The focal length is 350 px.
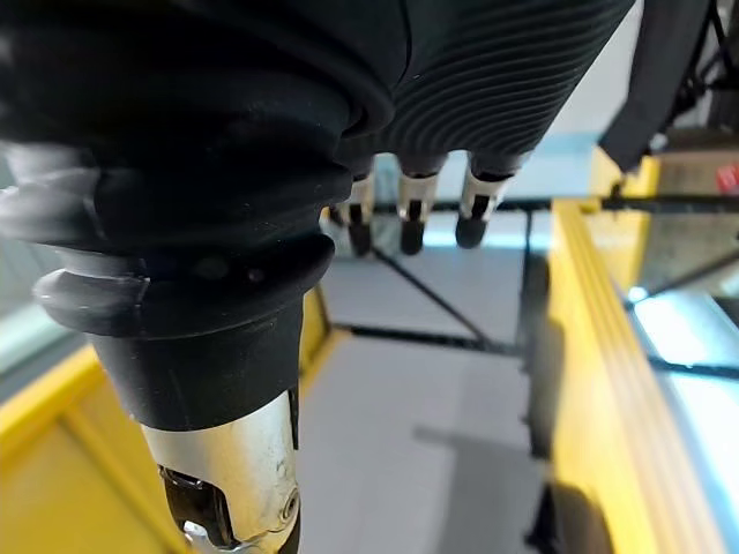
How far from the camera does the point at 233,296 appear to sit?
0.060m

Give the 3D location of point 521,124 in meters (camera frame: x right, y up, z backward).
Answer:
(0.040, 0.042, -0.088)

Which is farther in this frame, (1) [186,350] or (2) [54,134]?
(1) [186,350]

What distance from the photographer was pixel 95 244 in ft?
0.169

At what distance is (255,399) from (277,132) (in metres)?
0.057

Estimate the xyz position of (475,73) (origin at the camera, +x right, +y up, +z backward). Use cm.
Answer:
(2.3, 4.5, -7.1)

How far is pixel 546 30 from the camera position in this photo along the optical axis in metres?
0.062

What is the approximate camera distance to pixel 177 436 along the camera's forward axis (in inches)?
3.05

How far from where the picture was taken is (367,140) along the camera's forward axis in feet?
0.296

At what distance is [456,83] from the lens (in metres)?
0.073

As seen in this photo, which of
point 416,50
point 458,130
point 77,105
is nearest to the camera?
point 77,105

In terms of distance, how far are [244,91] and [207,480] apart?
0.274 ft

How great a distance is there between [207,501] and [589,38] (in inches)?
5.05

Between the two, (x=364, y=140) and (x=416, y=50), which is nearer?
(x=416, y=50)

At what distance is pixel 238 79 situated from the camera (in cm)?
4.6

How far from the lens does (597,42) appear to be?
65mm

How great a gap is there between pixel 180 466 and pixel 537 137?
0.124m

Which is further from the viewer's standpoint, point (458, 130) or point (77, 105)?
point (458, 130)

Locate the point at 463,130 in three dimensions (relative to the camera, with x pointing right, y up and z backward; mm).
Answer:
(26, 41, -89)

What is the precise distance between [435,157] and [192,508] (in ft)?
0.410

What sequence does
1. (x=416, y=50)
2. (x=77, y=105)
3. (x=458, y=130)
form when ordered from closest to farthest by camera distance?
(x=77, y=105), (x=416, y=50), (x=458, y=130)

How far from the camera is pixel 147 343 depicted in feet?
0.210

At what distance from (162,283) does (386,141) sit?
0.211 ft
